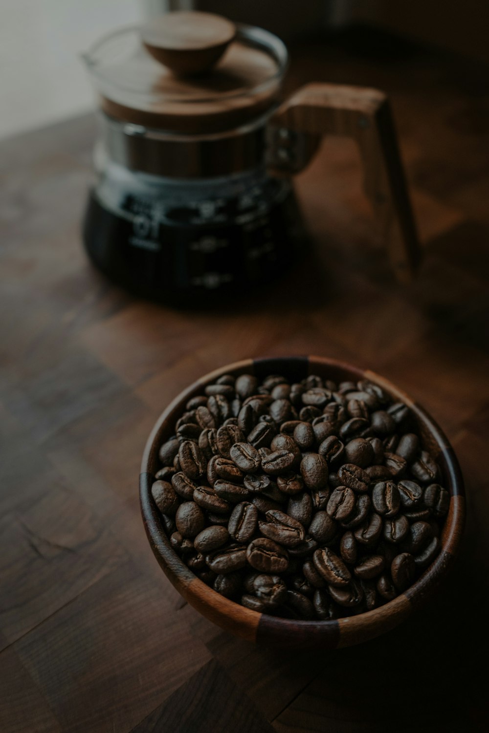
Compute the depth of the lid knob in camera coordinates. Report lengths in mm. 372
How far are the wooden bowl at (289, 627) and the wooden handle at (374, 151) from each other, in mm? 207
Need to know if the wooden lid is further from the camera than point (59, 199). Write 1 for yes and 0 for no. 0
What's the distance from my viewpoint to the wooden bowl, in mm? 271
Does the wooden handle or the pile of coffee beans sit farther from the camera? wooden handle
